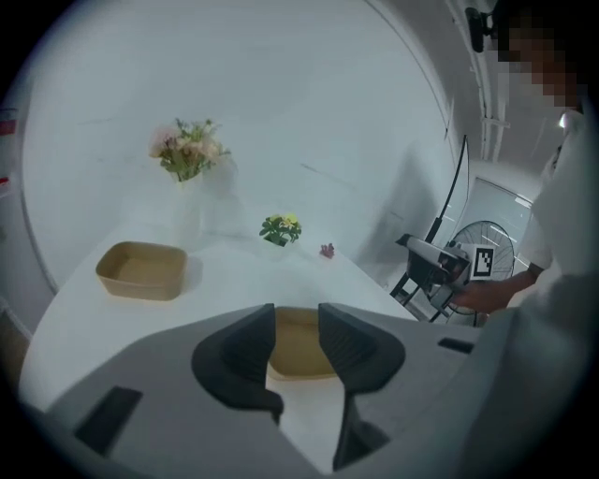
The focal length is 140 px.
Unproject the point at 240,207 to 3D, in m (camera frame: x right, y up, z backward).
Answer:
(-0.192, 0.101, -0.450)

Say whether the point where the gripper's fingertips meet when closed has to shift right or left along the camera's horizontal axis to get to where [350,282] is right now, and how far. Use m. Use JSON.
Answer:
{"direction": "right", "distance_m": 0.185}

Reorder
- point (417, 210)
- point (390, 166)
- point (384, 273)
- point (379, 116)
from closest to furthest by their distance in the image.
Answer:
point (379, 116) < point (390, 166) < point (417, 210) < point (384, 273)

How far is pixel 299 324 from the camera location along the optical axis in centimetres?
24.6

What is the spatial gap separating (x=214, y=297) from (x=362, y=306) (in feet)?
1.279

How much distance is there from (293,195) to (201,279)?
40.2 cm

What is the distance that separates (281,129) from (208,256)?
17.49 inches

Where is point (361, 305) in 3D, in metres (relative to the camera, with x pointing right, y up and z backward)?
(0.193, -0.204, -0.376)

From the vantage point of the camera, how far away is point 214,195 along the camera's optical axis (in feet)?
1.303

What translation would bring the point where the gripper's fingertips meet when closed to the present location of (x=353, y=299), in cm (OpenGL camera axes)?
(16.2, -13.6, -27.9)

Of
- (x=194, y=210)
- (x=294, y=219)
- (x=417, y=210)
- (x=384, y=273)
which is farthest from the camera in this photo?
(x=384, y=273)

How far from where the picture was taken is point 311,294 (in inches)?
14.11

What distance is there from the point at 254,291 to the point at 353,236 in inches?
26.20

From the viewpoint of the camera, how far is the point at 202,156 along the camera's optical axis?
0.241m

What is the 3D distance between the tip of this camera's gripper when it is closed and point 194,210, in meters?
0.332

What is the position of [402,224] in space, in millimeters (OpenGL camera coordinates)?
(899, 112, -1035)

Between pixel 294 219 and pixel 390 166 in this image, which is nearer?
pixel 294 219

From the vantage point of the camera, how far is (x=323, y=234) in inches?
26.81

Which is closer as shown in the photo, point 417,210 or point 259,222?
point 259,222

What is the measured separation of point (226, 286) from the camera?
0.925 ft

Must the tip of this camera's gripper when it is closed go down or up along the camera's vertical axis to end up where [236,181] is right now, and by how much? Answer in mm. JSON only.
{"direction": "up", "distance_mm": 230}

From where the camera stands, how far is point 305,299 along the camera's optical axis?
13.02 inches

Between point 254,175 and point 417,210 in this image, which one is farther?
point 417,210

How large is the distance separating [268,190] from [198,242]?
282mm

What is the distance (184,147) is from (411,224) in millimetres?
1617

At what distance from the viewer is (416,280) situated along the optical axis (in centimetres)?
22.8

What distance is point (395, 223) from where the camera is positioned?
962 millimetres
